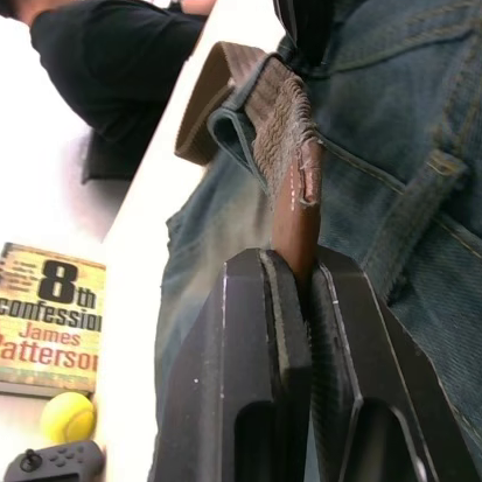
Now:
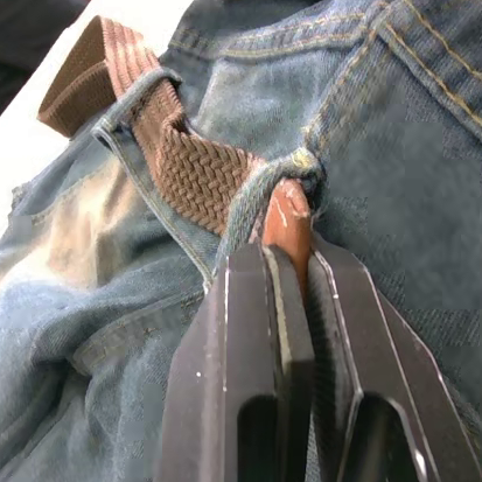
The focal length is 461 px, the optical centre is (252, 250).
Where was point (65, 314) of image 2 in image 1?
hidden
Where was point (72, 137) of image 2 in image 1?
[209, 164]
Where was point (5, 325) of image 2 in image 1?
hidden
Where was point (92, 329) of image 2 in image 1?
hidden
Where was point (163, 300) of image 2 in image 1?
hidden
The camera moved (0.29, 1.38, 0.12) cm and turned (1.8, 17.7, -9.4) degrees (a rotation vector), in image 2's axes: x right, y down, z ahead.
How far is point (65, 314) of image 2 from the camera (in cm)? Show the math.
In image 1: hidden, so can't triangulate
Depth by eye ~ 19.0 cm
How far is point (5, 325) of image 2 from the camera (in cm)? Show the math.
In image 1: hidden, so can't triangulate
Depth by eye ~ 22.4 cm
